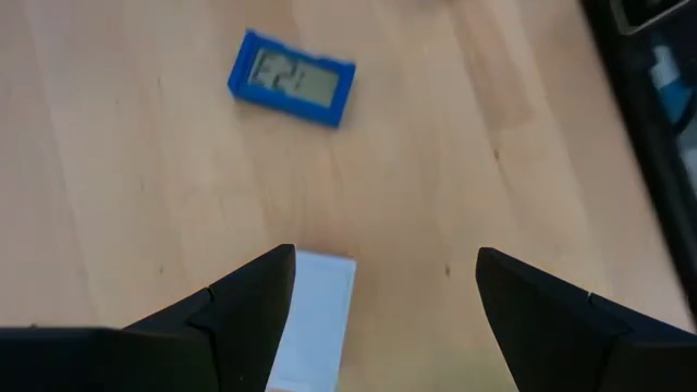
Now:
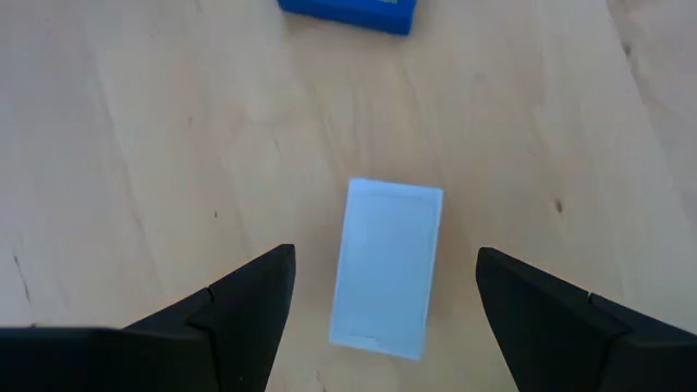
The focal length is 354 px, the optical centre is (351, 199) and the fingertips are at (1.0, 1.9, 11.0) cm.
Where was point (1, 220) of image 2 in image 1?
out of view
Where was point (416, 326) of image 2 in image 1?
[330, 372]
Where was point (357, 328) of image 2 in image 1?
[283, 374]
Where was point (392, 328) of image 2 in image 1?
[311, 374]
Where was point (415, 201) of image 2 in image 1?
[334, 271]
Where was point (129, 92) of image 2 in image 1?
[87, 155]
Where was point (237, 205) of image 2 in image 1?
[181, 262]
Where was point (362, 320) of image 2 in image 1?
[287, 368]
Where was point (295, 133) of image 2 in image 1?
[239, 201]
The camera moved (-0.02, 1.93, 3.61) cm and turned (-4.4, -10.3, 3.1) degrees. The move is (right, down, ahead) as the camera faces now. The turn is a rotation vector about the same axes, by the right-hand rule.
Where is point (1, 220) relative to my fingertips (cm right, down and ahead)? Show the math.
In image 1: out of view, so can't triangulate
Estimated depth ≈ 17.3 cm
Right of the camera ≈ -17.3 cm
Down from the camera ≈ 1.0 cm
From the fingertips = (right, down, depth) − fingertips = (-17.3, 1.0, 17.3) − (1.0, 1.9, 11.0) = (-18.3, -0.9, 6.3) cm
Between the fingers? no
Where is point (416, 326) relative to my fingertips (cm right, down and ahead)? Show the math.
In image 1: (330, 372)
Lens distortion: small
With the camera's turn undone = (330, 372) rotated by (4.4, 10.3, -3.1) degrees = (402, 340)
Shift in x = 402 − 416 = -14 px
Pixels from centre = 402 − 351 = 51 px
Depth = (focal length × move right − pixels from centre × move ahead) / shift = (354 × (-0.02) − 51 × 3.61) / (-14) = (-7.08 − 184.11) / (-14) = -191.19 / (-14) = 13.7 cm
Right of the camera = (x − centre x) × depth / focal length = (416 − 351) × 13.7 / 354 = 2.5 cm
Down from the camera = (y − centre y) × depth / focal length = (326 − 199) × 13.7 / 354 = 4.9 cm
From the fingertips = (right, down, depth) − fingertips = (2.5, 4.9, 13.7) − (1.0, 1.9, 11.0) = (1.5, 3.0, 2.7) cm
Between the fingers? no
